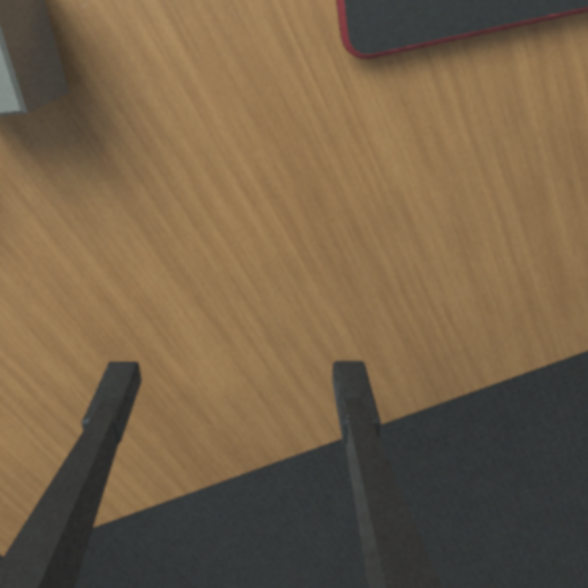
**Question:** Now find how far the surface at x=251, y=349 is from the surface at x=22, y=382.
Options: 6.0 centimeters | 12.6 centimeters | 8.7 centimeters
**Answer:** 12.6 centimeters

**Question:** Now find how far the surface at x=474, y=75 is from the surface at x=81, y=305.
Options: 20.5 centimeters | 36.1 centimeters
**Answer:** 20.5 centimeters

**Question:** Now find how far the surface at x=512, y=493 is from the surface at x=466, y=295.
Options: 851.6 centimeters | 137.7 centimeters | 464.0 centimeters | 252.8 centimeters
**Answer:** 137.7 centimeters

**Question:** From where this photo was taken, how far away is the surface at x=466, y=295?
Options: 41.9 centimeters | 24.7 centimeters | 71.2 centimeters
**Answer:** 24.7 centimeters

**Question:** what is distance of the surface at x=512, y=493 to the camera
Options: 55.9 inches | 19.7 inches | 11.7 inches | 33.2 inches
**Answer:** 55.9 inches

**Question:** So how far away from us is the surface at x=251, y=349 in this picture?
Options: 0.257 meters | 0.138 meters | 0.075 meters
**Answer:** 0.257 meters

